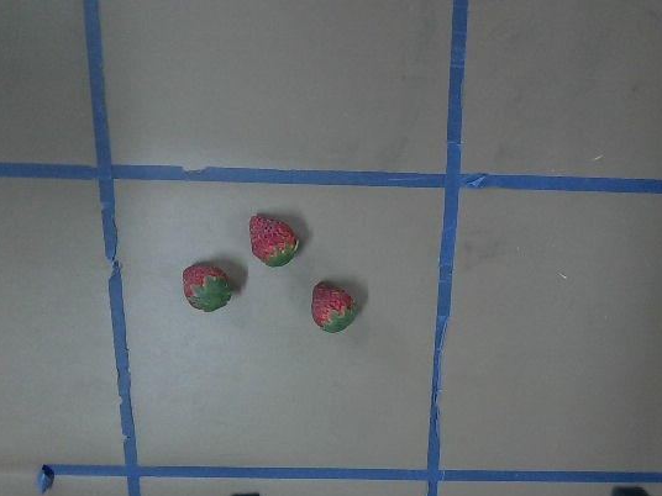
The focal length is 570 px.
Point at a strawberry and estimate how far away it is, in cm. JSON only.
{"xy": [273, 241], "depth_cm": 38.7}
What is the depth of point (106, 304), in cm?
42.3
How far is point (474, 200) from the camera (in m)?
0.411
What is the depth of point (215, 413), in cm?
44.9
